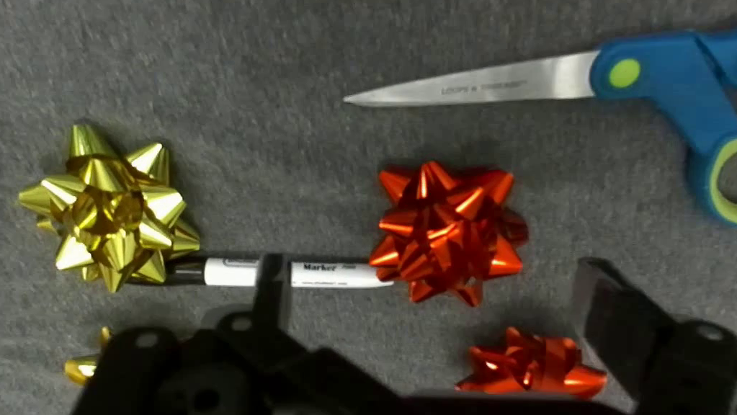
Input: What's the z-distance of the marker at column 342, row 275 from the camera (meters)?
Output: 0.241 m.
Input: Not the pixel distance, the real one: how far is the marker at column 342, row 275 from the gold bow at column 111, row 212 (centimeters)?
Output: 10.1 cm.
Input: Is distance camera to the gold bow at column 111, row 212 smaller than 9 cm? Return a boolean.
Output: False
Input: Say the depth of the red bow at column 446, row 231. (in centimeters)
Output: 20.2 cm.
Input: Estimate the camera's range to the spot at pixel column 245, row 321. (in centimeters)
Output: 11.3 cm.
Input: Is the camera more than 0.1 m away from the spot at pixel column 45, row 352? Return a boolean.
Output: True
